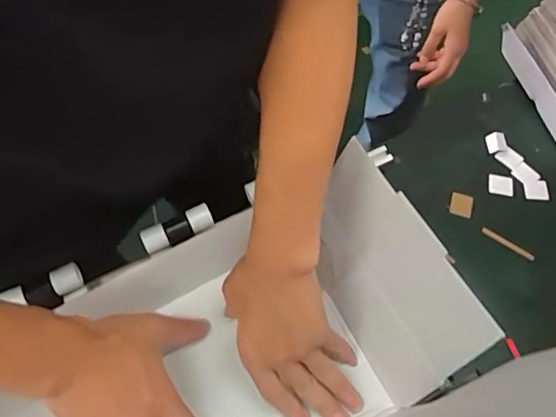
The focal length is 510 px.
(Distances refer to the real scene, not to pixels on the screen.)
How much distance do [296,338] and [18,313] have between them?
19.4cm

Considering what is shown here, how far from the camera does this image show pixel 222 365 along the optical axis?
0.483 metres

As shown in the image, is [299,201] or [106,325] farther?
[106,325]

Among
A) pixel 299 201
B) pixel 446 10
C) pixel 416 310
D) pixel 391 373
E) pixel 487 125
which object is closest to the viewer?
pixel 299 201

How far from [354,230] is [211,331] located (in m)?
0.174

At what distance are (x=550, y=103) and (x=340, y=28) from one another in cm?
37.0

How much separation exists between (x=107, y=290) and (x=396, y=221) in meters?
0.265

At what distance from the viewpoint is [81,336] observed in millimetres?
387

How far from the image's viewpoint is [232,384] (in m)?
0.473

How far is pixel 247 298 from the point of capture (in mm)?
401

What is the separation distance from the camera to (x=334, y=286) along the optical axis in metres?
0.479

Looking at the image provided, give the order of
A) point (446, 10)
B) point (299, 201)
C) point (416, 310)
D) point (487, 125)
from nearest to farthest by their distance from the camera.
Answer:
1. point (299, 201)
2. point (416, 310)
3. point (487, 125)
4. point (446, 10)

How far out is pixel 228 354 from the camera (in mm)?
490

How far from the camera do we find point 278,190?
353mm

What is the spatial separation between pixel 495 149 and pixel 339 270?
0.267 m

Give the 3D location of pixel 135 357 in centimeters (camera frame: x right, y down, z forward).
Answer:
(-10.8, 11.3, 41.2)

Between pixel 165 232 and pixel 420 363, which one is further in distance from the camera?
pixel 165 232

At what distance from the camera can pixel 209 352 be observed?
0.487 m

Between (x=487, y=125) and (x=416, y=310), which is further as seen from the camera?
(x=487, y=125)

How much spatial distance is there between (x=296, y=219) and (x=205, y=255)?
0.533 feet

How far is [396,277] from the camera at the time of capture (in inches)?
15.82

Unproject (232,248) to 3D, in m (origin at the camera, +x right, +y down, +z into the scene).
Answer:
(-0.041, 0.037, 0.494)

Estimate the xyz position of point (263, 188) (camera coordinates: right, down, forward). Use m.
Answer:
(-0.009, -0.015, 0.360)
